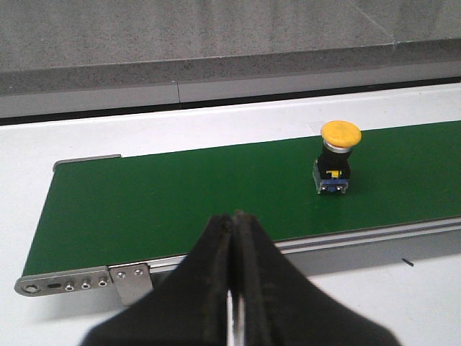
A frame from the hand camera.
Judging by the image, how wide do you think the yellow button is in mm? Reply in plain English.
38mm wide.

